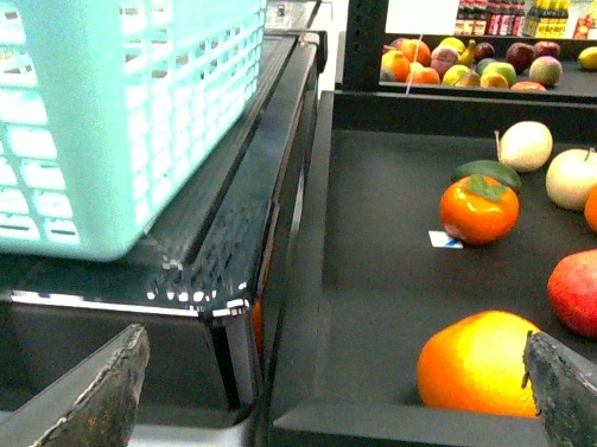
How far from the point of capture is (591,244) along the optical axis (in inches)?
23.24

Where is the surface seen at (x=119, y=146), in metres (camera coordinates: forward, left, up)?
(0.171, 0.065, 0.028)

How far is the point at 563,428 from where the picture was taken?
0.284ft

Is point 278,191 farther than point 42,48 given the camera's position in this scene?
Yes

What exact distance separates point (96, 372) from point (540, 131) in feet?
2.678

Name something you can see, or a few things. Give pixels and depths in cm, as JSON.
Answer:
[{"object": "teal basket", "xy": [91, 99], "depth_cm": 15.5}]

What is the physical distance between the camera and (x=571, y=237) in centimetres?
60.4

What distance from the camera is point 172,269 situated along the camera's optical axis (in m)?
0.188

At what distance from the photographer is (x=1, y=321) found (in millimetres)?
174

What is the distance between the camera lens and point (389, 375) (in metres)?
0.376

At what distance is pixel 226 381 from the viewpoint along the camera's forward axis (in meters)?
0.182

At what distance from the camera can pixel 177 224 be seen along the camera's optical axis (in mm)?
222

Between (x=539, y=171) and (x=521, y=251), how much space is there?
0.289 metres

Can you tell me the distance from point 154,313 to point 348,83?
942 mm

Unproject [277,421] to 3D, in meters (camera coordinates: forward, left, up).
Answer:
(0.194, 0.009, -0.083)

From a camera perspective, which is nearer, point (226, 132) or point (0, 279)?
point (0, 279)

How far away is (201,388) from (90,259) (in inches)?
2.65

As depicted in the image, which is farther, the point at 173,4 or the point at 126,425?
the point at 173,4
